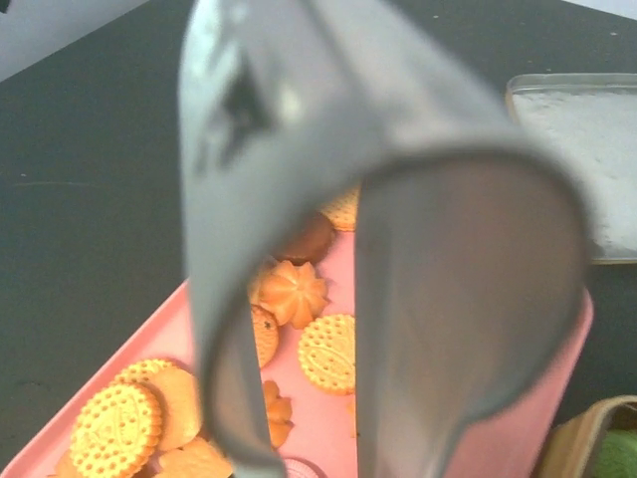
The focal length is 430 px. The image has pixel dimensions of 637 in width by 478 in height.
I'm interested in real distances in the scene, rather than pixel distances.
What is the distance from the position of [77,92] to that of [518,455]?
486 millimetres

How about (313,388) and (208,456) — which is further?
(313,388)

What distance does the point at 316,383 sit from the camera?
236 mm

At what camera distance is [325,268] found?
288mm

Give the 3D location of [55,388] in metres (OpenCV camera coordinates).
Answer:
(-0.158, 0.090, 0.258)

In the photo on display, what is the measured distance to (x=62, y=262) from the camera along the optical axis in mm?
312

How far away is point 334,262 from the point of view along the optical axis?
290 millimetres

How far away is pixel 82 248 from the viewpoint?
318 millimetres

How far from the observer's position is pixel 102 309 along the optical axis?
0.287m

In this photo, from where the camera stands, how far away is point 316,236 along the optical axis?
0.284 m

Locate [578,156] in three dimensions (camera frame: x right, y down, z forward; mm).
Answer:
(198, -63, 324)

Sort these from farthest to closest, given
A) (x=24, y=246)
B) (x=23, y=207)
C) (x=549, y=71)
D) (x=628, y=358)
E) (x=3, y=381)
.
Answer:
(x=549, y=71), (x=23, y=207), (x=24, y=246), (x=3, y=381), (x=628, y=358)

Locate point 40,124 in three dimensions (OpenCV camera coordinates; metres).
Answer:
(-0.265, -0.109, 0.410)

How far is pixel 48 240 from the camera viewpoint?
0.325 meters

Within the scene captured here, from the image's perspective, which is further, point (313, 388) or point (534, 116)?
point (534, 116)

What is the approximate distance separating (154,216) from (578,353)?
0.973 ft

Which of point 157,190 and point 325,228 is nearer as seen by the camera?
point 325,228

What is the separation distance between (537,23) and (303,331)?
1.350ft

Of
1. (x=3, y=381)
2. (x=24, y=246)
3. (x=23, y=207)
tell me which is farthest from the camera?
(x=23, y=207)

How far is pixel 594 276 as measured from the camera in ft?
0.894

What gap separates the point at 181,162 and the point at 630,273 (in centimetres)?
33.9

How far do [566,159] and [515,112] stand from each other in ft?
0.213

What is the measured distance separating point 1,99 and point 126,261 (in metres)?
0.281
